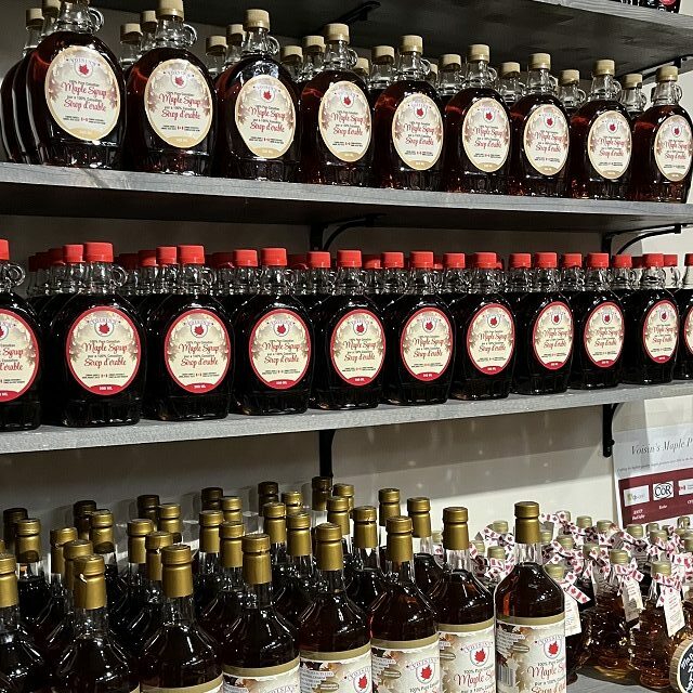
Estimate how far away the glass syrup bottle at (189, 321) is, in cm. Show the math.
Edges: (194, 244), (188, 420)
Real size ≈ 25.9 cm
Apparent size = √((194 - 188)² + (420 - 244)²) = 176 px
Focal length ≈ 950 px
Depth = focal length · real size / apparent size = 950 · 25.9 / 176 = 139.8 cm
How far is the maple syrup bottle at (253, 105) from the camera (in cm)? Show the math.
Edges: (260, 9), (257, 180)
Real size ≈ 26.7 cm
Apparent size = √((260 - 257)² + (180 - 9)²) = 171 px
Depth = focal length · real size / apparent size = 950 · 26.7 / 171 = 148.3 cm
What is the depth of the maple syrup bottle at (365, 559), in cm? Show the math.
Edges: (373, 506), (364, 612)
Real size ≈ 17.3 cm
Apparent size = √((373 - 364)² + (612 - 506)²) = 106 px
Depth = focal length · real size / apparent size = 950 · 17.3 / 106 = 155.0 cm
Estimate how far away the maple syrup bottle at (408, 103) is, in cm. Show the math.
Edges: (409, 34), (409, 190)
Real size ≈ 26.9 cm
Apparent size = 190 - 34 = 156 px
Depth = focal length · real size / apparent size = 950 · 26.9 / 156 = 163.8 cm
